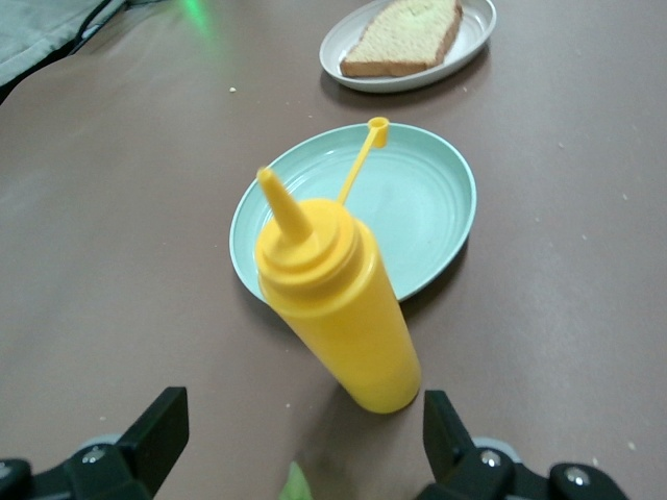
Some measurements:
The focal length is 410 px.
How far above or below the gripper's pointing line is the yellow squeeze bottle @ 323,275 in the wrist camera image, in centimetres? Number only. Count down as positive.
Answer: -5.6
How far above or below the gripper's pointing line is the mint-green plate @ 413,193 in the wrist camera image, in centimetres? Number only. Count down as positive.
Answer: -8.8
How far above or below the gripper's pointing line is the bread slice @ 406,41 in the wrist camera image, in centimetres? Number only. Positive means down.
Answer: -26.0
